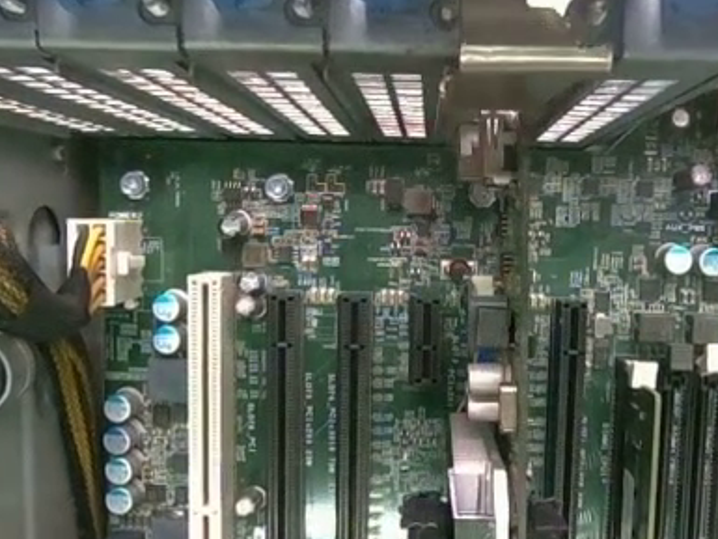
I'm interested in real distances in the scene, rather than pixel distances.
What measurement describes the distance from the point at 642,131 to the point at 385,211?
77mm

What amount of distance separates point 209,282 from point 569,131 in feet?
0.34

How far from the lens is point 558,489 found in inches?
8.22

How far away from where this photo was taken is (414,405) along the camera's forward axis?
0.701 ft

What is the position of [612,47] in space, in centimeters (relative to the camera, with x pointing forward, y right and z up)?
(10.2, 3.6, 3.2)

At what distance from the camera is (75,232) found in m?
0.20

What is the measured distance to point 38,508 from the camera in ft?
0.66

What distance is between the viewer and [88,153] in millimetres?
218

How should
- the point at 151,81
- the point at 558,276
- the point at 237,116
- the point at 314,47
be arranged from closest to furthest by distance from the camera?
the point at 314,47 < the point at 151,81 < the point at 237,116 < the point at 558,276

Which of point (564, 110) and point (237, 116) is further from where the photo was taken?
point (237, 116)

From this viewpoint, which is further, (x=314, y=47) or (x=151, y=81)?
(x=151, y=81)

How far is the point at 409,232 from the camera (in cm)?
21.2

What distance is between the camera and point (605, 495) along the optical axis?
0.687 feet

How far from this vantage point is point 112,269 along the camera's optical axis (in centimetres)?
19.9

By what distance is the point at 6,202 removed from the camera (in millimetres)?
188

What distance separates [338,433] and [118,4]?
0.14 metres

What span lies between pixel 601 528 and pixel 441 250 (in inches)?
3.76

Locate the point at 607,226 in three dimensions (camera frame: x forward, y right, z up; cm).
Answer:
(20.6, 7.1, 1.2)

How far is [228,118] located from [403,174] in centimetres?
5.7

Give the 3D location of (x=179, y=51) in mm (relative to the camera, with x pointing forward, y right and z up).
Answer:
(108, -25, 31)

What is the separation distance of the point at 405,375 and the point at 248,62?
0.12 metres

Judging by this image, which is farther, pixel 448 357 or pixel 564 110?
pixel 448 357

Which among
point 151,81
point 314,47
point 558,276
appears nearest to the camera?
point 314,47
